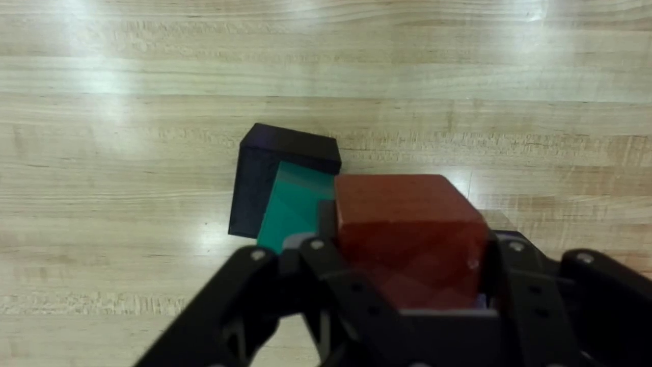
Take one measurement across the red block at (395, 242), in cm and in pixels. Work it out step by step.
Actual size ~ 5.2 cm
Edge pixels: (337, 242), (486, 242)
Size in the image = 486 - 337 = 149 px
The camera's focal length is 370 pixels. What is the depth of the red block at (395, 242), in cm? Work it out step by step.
Distance = focal length * actual size / size in the image = 370 * 5.2 / 149 = 12.9 cm
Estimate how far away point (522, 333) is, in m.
0.078
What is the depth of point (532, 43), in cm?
27.9
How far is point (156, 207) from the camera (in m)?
0.324
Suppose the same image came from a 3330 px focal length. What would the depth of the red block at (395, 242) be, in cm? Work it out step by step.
Distance = focal length * actual size / size in the image = 3330 * 5.2 / 149 = 116.2 cm
